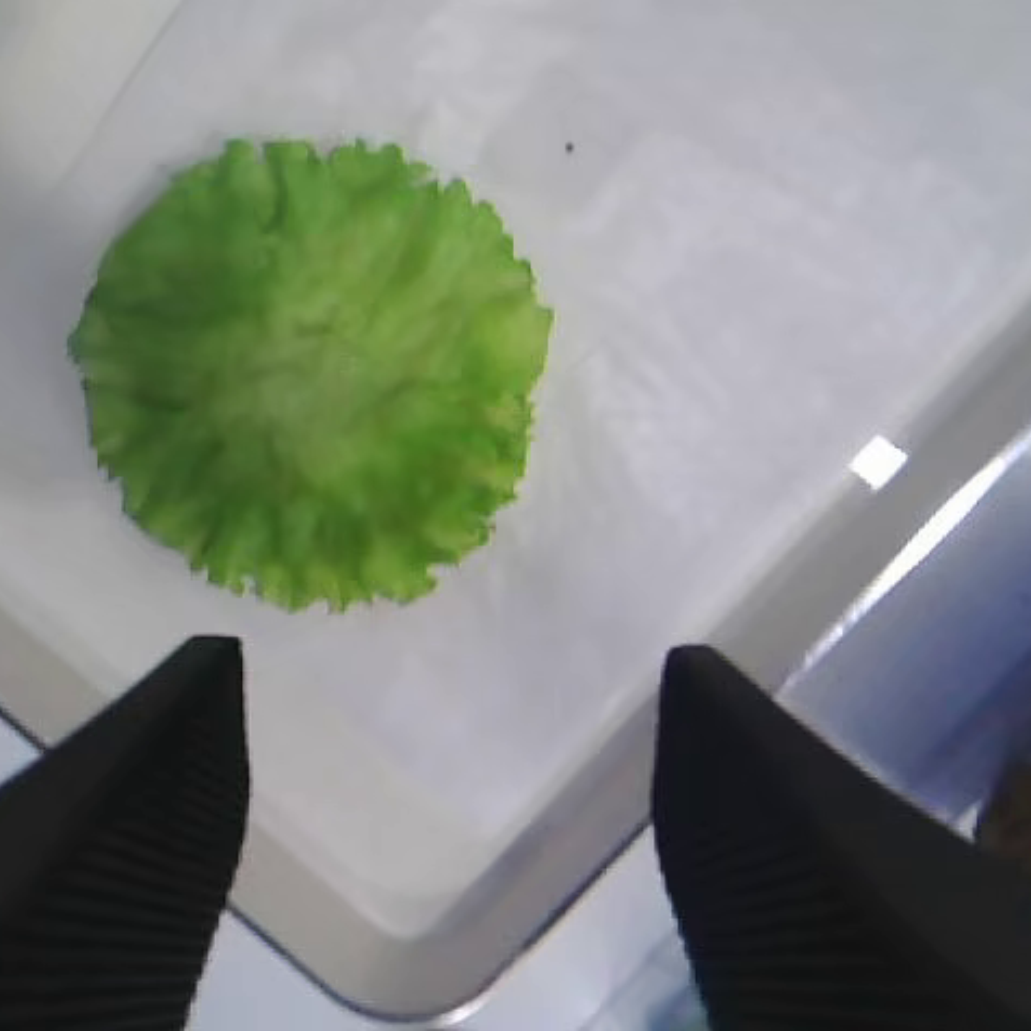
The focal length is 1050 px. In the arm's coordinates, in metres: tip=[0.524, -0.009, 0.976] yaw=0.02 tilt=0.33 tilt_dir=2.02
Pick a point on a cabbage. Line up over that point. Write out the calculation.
Cabbage: at (310, 338)
Spot straight below the gripper: (543, 525)
Gap right in the image ≈ -0.058 m
Gap up in the image ≈ 0.048 m
Image right, in the arm's axes = (cos(yaw), sin(yaw)) = (cos(0.02), sin(0.02)) = (1.000, 0.020)
Image up, in the arm's axes = (-sin(yaw), cos(yaw)) = (-0.020, 1.000)
Move = gap right × image right + gap up × image up = -0.058 × (1.000, 0.020) + 0.048 × (-0.020, 1.000) = (-0.059, 0.047) m
Goal = tip + move = (0.524, -0.009) + (-0.059, 0.047) = (0.465, 0.038) m
Distance to move = √((-0.059)² + 0.047²) = 0.075 m
Lined up before moving (within 0.02 m)? 0.075 ≥ 0.02, so no
